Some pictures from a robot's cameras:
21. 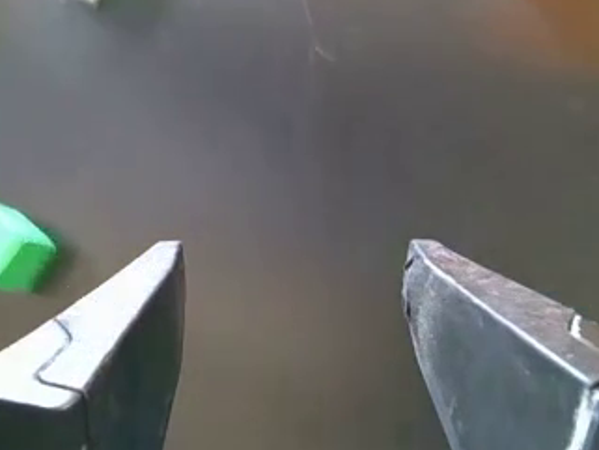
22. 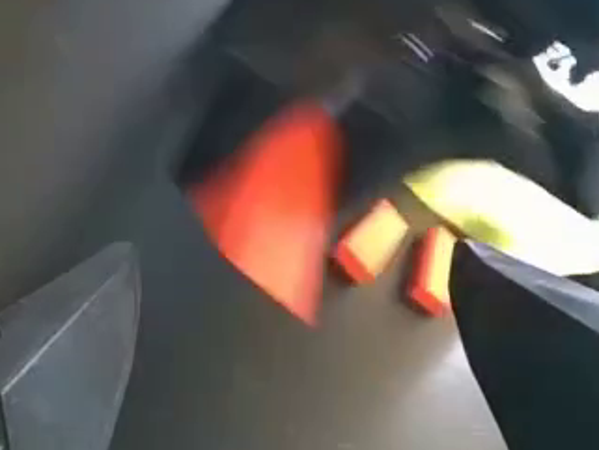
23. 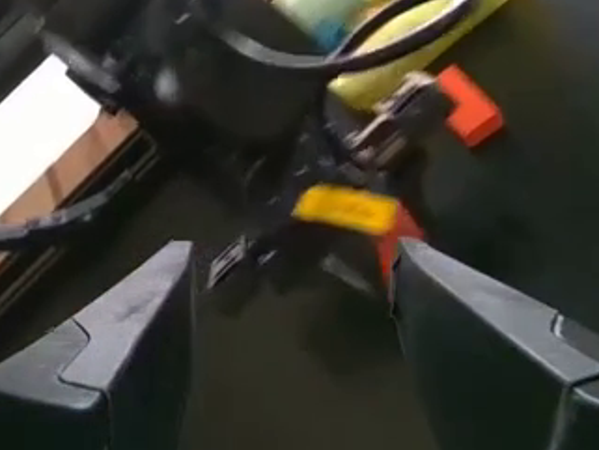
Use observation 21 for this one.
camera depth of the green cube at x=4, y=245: 29.7 cm
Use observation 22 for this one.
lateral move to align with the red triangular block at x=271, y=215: left: 0.4 cm
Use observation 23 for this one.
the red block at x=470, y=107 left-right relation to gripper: right
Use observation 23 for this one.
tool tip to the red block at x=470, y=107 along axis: 30.9 cm
